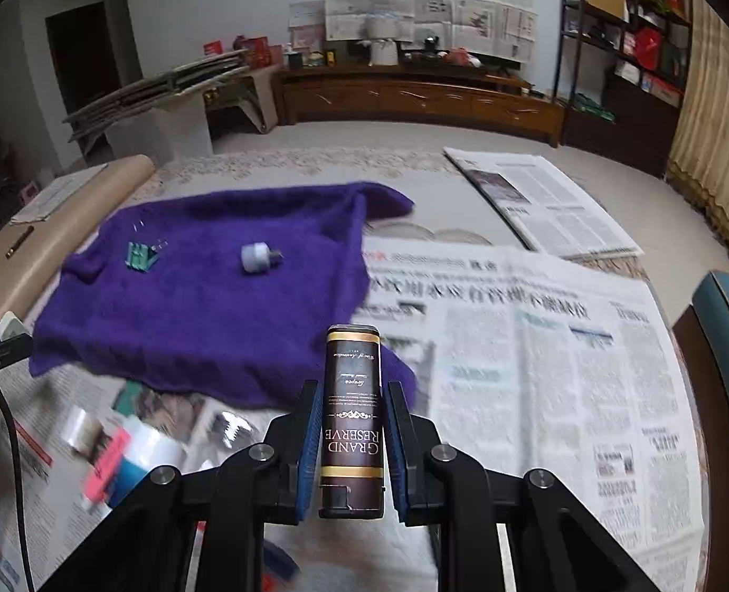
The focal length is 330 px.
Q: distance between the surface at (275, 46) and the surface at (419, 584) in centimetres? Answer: Measured point to point, the surface at (275, 46) and the surface at (419, 584) are 263.5 cm apart.
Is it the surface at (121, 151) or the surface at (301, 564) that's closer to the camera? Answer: Of the surface at (121, 151) and the surface at (301, 564), the camera is closer to the surface at (301, 564).
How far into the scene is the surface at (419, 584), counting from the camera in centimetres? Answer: The surface at (419, 584) has a depth from the camera of 12.1 cm.
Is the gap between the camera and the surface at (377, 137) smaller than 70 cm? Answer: no
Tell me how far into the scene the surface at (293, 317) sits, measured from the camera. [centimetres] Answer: The range from the camera to the surface at (293, 317) is 24.5 cm.
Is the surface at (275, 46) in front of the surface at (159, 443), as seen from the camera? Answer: no
